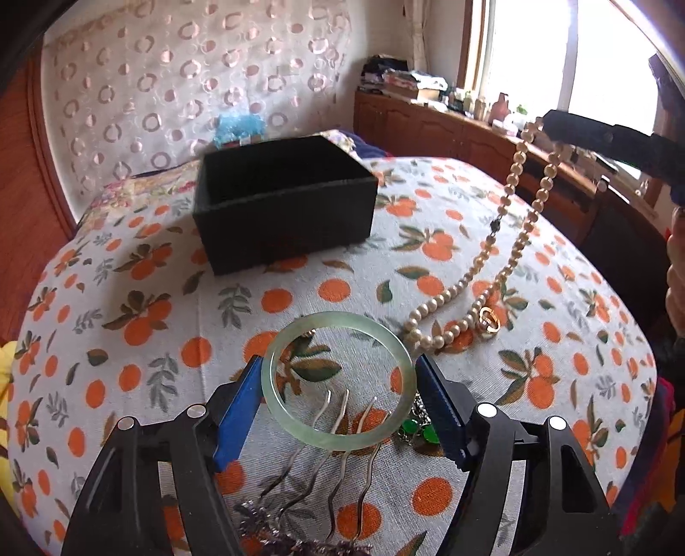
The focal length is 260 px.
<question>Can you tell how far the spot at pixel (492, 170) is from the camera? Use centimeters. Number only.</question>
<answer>109.1</answer>
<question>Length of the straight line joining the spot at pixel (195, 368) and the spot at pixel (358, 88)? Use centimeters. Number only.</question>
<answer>236.7</answer>
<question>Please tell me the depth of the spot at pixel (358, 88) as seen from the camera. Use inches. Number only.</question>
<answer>67.9</answer>
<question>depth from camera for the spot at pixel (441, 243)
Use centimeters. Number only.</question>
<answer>22.0</answer>
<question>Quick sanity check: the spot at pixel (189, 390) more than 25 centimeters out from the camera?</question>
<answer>no</answer>
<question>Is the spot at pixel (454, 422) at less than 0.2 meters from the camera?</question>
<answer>yes</answer>
